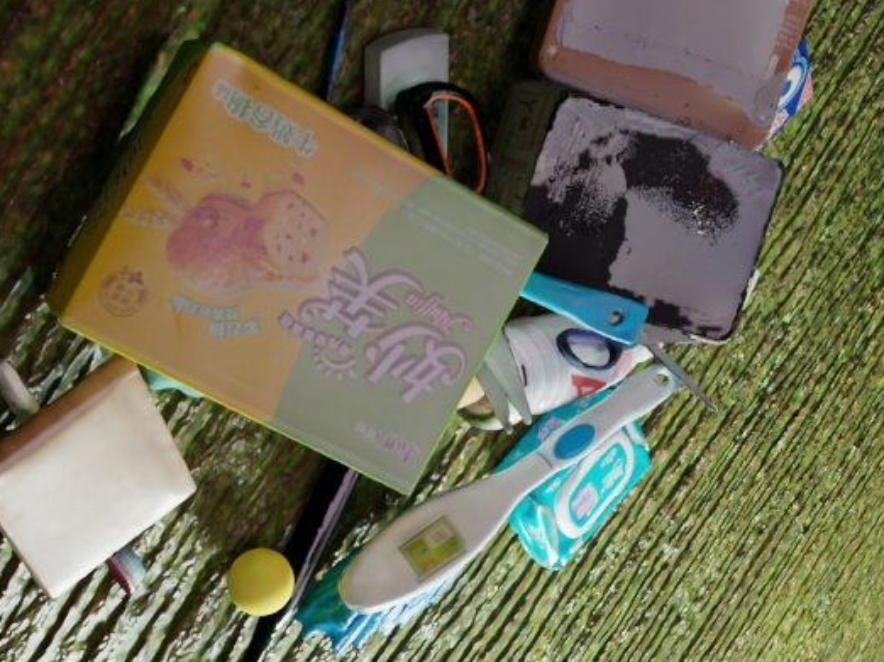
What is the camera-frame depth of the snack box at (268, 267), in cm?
79.9
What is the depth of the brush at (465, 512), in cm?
104.6
